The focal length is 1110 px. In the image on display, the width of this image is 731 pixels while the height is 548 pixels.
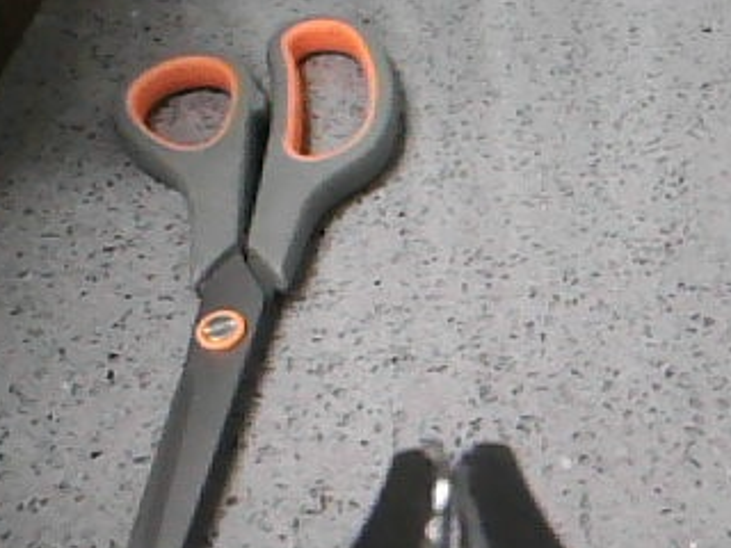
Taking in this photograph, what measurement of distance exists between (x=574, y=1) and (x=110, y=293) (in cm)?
16.4

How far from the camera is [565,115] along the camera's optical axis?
0.298 meters

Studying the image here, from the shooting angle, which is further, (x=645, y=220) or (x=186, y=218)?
(x=186, y=218)

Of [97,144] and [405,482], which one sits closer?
[405,482]

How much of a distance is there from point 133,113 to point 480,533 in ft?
0.767

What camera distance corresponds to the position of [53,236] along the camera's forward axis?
0.957 feet

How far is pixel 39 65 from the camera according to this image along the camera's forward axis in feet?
1.141

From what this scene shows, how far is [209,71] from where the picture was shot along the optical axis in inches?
12.60

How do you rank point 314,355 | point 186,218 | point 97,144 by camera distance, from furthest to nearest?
point 97,144
point 186,218
point 314,355

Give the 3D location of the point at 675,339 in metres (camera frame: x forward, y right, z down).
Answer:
(0.239, 0.067, 0.014)

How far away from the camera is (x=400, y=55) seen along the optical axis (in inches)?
12.90

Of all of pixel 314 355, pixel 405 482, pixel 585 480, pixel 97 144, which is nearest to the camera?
pixel 405 482

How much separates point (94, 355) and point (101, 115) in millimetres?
92

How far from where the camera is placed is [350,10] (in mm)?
349

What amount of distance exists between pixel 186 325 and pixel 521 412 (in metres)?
0.082

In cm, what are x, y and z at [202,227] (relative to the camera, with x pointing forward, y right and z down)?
(27.4, -3.9, -1.1)

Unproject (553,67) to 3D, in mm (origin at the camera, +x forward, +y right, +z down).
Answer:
(314, 54, -59)

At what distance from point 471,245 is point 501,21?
97mm

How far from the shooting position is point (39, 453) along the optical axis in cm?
24.4

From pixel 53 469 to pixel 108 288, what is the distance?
0.167ft

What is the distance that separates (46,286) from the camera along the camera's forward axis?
279 millimetres

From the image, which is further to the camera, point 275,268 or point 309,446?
point 275,268

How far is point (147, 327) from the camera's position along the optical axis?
26.5 centimetres
